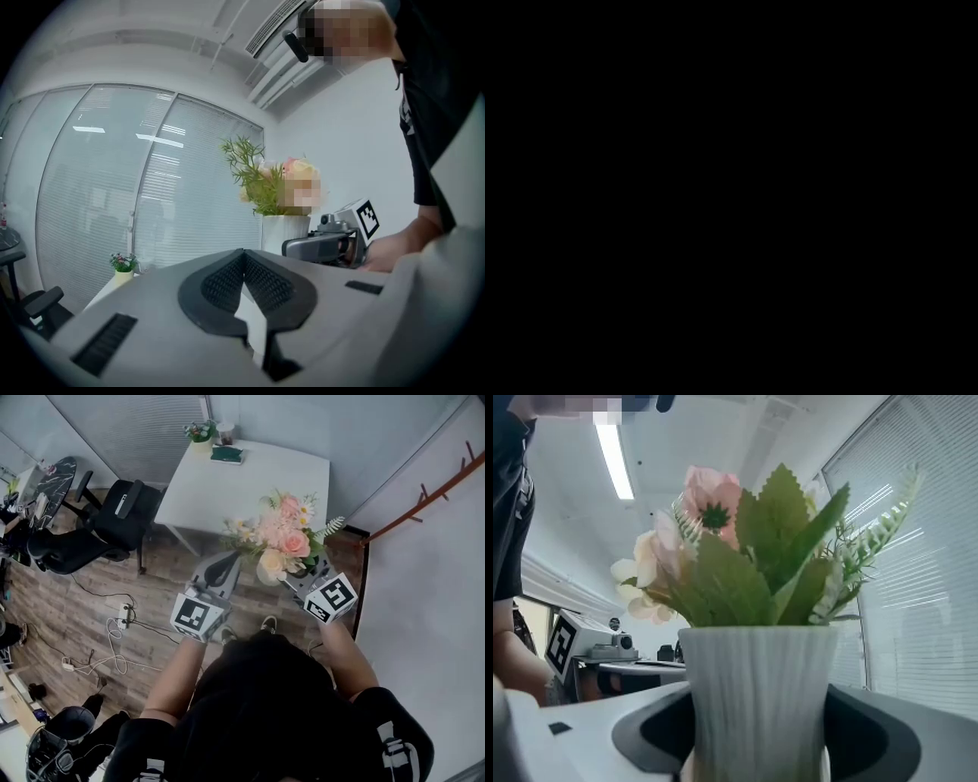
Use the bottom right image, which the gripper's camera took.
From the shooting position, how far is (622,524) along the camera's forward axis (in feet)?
9.85

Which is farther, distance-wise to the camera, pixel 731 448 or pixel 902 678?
pixel 731 448

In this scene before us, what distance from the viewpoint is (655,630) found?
4163 mm

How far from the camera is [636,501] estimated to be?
2555 mm

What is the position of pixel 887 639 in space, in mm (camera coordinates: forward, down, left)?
(563, 229, -694)

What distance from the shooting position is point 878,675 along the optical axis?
572 mm

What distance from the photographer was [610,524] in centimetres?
294.3

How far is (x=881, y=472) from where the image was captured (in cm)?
59.3

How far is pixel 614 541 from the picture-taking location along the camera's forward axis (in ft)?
11.35

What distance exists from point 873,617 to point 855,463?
0.94 m

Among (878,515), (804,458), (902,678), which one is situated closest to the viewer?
(902,678)

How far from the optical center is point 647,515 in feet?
10.02

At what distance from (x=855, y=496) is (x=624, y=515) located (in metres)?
3.52

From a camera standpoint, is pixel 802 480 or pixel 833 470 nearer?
pixel 833 470

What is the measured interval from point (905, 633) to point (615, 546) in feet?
16.01

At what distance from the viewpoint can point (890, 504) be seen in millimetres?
564

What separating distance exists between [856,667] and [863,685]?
0.340 ft

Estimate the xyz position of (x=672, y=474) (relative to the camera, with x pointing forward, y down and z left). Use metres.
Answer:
(2.360, -1.798, 1.031)

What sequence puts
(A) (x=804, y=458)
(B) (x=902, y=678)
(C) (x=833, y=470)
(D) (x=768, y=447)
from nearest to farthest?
(B) (x=902, y=678) → (C) (x=833, y=470) → (A) (x=804, y=458) → (D) (x=768, y=447)

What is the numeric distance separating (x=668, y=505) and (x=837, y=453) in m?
2.93

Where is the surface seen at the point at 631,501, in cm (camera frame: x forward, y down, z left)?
(254.3, -147.9, 180.2)

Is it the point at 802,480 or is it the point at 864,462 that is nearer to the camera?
the point at 864,462

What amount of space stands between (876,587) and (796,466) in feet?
4.88
